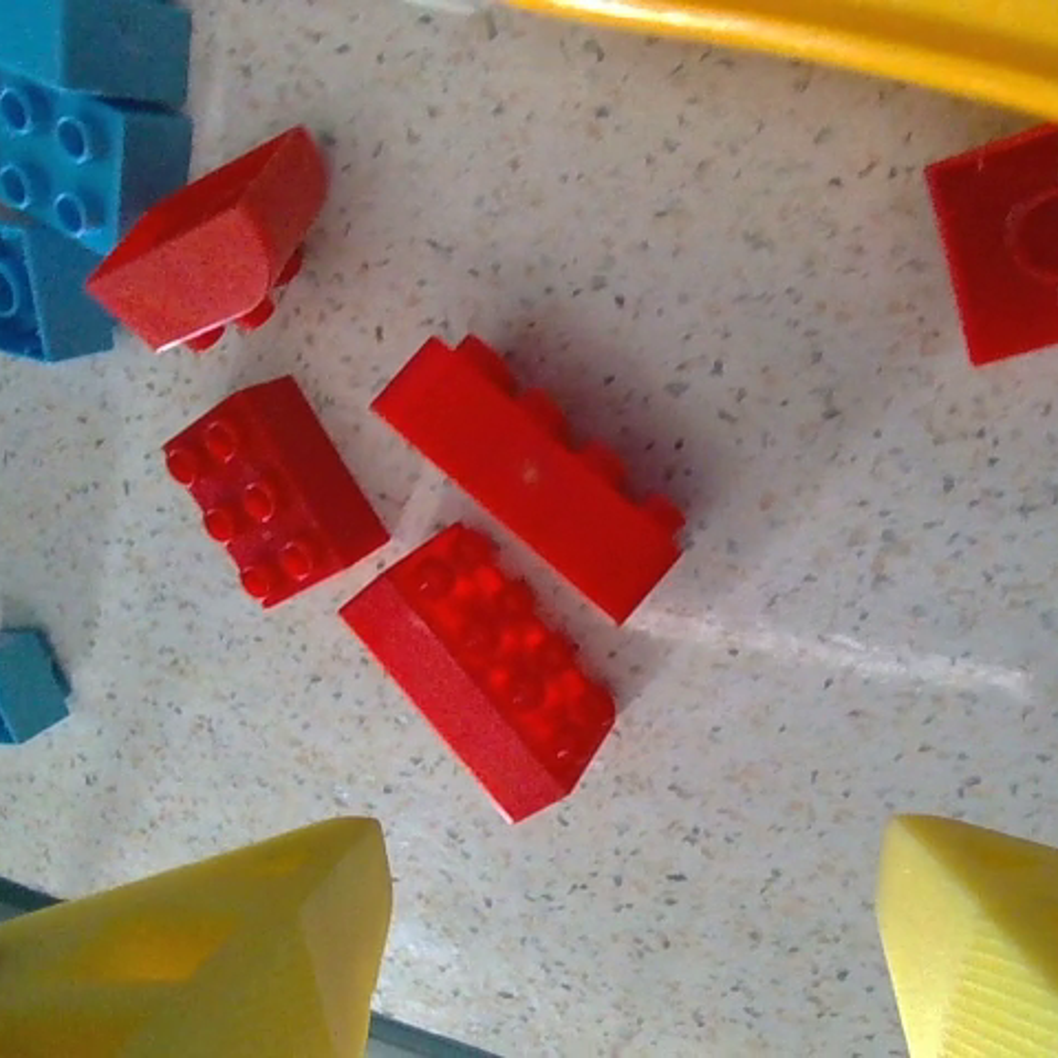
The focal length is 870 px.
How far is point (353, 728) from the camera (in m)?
0.250
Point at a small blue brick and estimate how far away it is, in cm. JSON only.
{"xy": [1, 684], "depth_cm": 27.0}
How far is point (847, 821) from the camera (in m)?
0.204
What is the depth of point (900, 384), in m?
0.163
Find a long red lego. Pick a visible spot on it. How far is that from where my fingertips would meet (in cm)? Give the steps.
Where the fingertips would meet: pixel (631, 858), depth ~ 9.3 cm
Long red lego: pixel (450, 627), depth ~ 18.9 cm
Forward = object depth - fingertip depth = 18.9 - 9.3 = 9.6 cm
Right of the fingertips ~ -3.8 cm
Down from the fingertips ~ -1.5 cm
Total distance = sqrt(forward**2 + right**2 + down**2) = sqrt(9.6**2 + (-3.8)**2 + (-1.5)**2) = 10.4 cm
